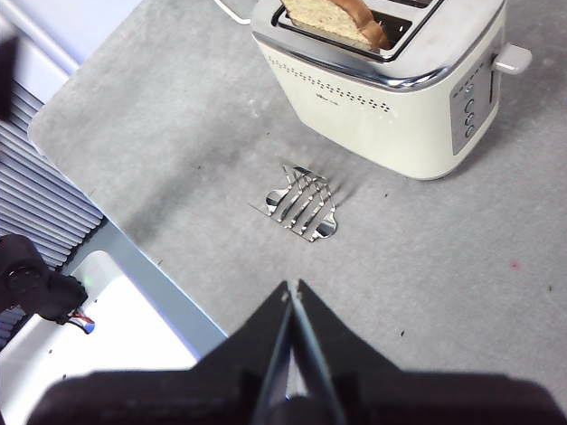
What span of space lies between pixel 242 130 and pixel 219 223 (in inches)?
6.28

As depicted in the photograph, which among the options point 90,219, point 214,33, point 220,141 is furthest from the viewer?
point 90,219

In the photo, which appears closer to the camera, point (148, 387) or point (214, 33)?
point (148, 387)

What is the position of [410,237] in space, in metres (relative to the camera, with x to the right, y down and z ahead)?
(0.145, 0.028, 0.463)

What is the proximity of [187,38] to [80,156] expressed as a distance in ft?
0.999

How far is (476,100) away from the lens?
0.395m

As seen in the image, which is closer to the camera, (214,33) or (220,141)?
(220,141)

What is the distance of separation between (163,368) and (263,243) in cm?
19.7

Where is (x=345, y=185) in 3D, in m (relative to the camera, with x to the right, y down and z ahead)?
(0.081, -0.035, 0.524)

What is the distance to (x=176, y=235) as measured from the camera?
59.7cm

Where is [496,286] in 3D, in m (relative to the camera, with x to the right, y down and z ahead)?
(0.215, 0.074, 0.407)

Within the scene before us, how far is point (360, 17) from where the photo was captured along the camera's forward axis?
349 mm

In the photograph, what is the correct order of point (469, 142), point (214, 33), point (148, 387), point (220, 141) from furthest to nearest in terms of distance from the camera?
1. point (214, 33)
2. point (220, 141)
3. point (469, 142)
4. point (148, 387)

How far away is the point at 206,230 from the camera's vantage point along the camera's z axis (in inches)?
22.82

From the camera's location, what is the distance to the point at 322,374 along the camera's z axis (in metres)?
0.081

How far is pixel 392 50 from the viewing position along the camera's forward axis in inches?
13.96

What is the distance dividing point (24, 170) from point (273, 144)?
4.120ft

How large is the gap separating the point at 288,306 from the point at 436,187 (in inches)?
16.26

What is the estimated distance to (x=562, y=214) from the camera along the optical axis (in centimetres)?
41.3

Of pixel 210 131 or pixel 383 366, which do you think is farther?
pixel 210 131

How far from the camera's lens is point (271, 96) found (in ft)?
2.123

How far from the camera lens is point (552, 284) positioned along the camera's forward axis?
1.278ft

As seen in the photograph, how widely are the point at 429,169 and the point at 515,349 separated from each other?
7.73 inches
